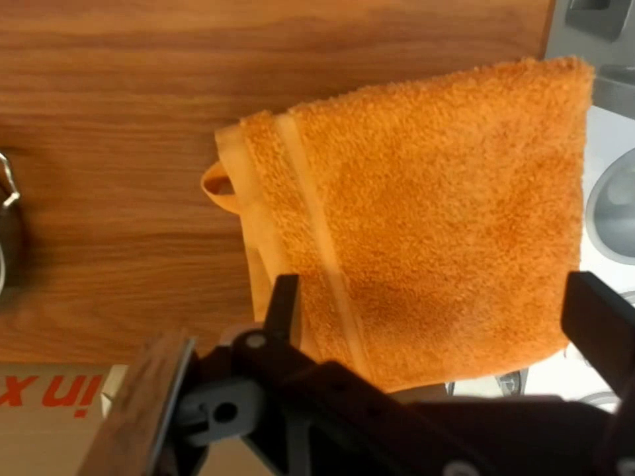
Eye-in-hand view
[request] How much more distant than the spot at (x=314, y=412) is the spot at (x=471, y=201)?
A: 16 cm B: 4 cm C: 9 cm
[reply] A
[request] From where this photo was taken, how far away is the towel at pixel (x=426, y=211)?
A: 25 cm B: 15 cm C: 5 cm D: 9 cm
[reply] A
[request] Which is the far one, the spot at (x=83, y=367) or the spot at (x=473, y=255)?
A: the spot at (x=83, y=367) B: the spot at (x=473, y=255)
[reply] A
[request] Could you estimate how far the spot at (x=610, y=34) is from the camera?
A: 105 cm B: 30 cm C: 46 cm D: 70 cm
[reply] C
